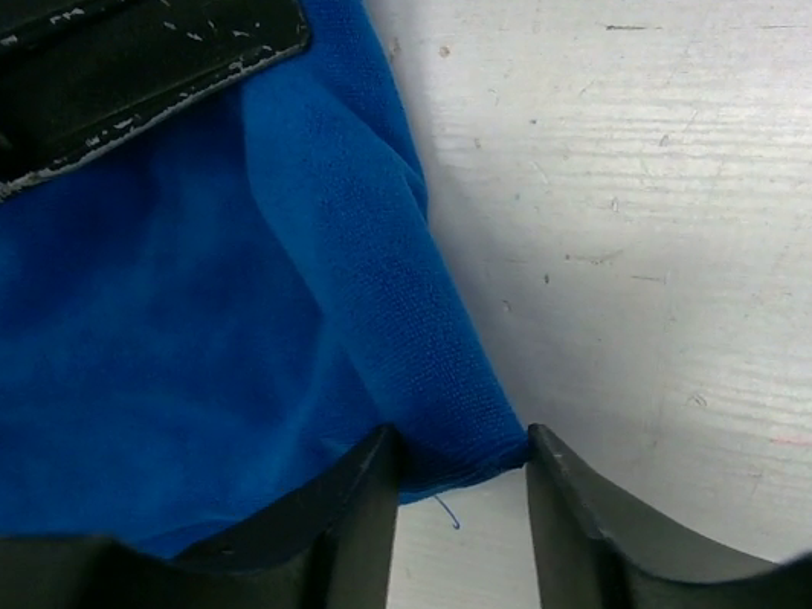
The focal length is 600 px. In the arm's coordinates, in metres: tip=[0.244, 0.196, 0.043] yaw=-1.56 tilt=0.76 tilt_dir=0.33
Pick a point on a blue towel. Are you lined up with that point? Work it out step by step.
Blue towel: pixel (202, 310)
Where the gripper would land if it went straight down: (461, 438)
Error right in the picture: about -0.086 m
Error up in the picture: about 0.030 m
Picture right, in the arm's axes = (cos(yaw), sin(yaw)) = (cos(-1.56), sin(-1.56)) = (0.011, -1.000)
Picture up, in the arm's axes = (-sin(yaw), cos(yaw)) = (1.000, 0.011)
Move = error right * picture right + error up * picture up = -0.086 * (0.011, -1.000) + 0.030 * (1.000, 0.011) = (0.029, 0.086) m
New position = tip + move = (0.244, 0.196) + (0.029, 0.086) = (0.273, 0.282) m
Distance to move = sqrt(0.029^2 + 0.086^2) = 0.091 m
Lined up (within 0.02 m)? 0.091 >= 0.02, so no
